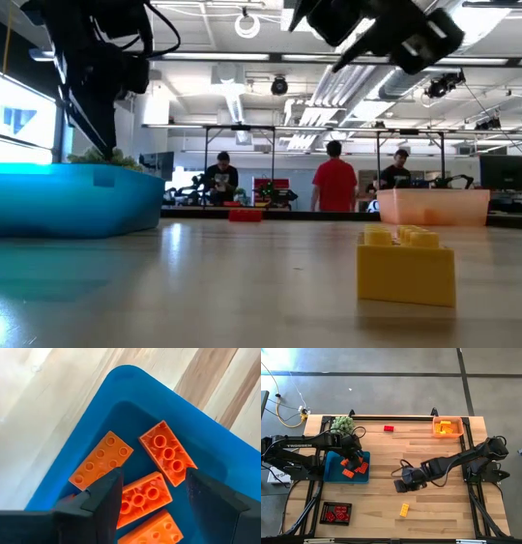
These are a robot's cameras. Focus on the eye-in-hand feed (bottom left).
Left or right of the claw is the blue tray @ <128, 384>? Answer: left
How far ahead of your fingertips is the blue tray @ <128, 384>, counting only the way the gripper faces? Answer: approximately 7.6cm
